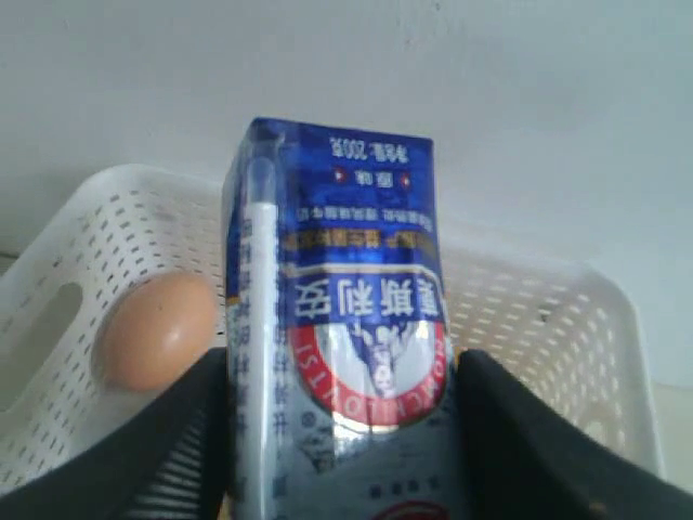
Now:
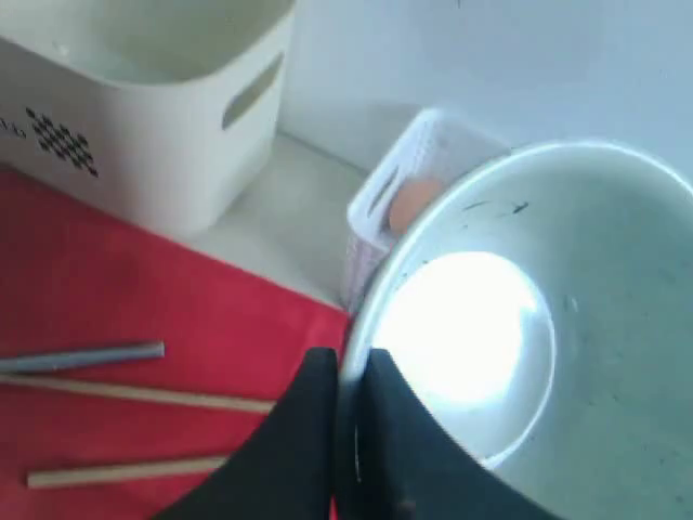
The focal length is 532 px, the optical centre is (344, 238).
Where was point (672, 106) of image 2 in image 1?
[483, 52]
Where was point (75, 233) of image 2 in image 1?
out of view
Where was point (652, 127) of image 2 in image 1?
[463, 101]
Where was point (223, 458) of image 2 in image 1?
out of view
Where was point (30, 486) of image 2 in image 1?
out of view
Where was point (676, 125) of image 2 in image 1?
[503, 85]
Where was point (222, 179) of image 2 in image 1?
out of view
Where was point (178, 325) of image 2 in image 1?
out of view
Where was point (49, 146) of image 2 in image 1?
out of view
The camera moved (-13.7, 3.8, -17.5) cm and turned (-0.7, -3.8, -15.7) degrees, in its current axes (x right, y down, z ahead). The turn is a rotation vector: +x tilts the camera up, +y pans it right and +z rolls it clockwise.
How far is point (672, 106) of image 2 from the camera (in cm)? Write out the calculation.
In image 1: (483, 52)
Lens distortion: small
Corrected for the turn = (483, 52) rotated by (0.7, 3.8, 15.7) degrees = (569, 91)
Shift in x = 569 - 672 = -103 px
Pixels from centre = 569 - 344 = 225 px
Depth = (focal length * move right - pixels from centre * move ahead) / shift = (532 * (-13.7) - 225 * (-17.5)) / (-103) = (-7288.4 - (-3937.5)) / (-103) = -3350.9 / (-103) = 32.5 cm
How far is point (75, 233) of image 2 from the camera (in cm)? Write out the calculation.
In image 1: out of view, so can't triangulate
Estimated depth ≈ 36.9 cm
